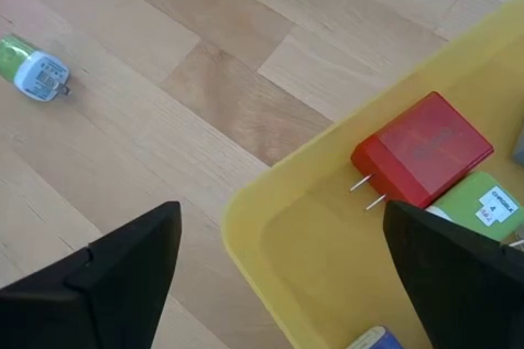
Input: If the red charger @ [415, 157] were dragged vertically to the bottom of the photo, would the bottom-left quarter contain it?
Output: no
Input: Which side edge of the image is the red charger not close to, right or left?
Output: left
